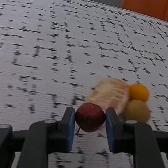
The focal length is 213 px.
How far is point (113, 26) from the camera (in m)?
0.38
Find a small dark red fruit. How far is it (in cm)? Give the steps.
Pixel: (90, 117)
Opposite edges: (78, 126), (101, 107)
Apparent size = √((101 − 78)² + (126 − 107)²) = 30 px
Actual size ≈ 1.9 cm
Depth = focal length × actual size ÷ apparent size = 213 × 1.9 ÷ 30 = 13.5 cm
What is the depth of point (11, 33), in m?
0.27
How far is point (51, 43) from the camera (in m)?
0.28
